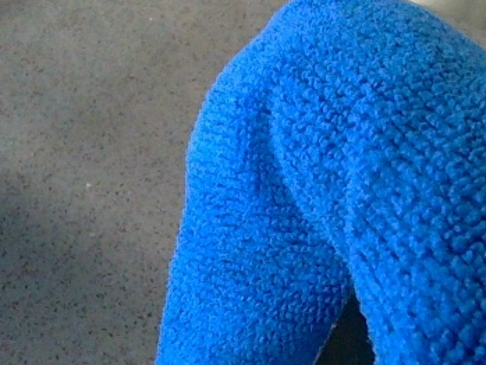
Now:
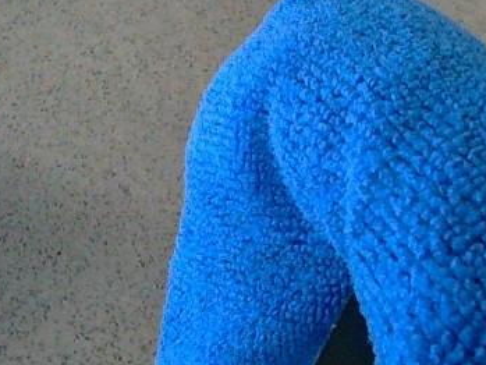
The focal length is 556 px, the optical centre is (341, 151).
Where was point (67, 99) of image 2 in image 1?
[167, 170]
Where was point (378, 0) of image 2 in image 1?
moved
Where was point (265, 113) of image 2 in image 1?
moved
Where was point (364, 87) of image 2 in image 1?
moved
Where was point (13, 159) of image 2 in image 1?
[114, 221]
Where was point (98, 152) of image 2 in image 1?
hidden
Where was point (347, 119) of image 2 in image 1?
moved
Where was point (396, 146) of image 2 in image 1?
moved
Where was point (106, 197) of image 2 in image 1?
hidden
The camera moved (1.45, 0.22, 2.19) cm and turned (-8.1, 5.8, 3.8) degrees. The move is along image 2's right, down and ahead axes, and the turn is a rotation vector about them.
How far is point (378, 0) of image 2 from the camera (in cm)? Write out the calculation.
Match in image 1: it moved, so can't triangulate
Estimated depth ≈ 8.9 cm
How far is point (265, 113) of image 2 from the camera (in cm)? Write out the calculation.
Match in image 1: it moved, so can't triangulate
Estimated depth ≈ 9.0 cm
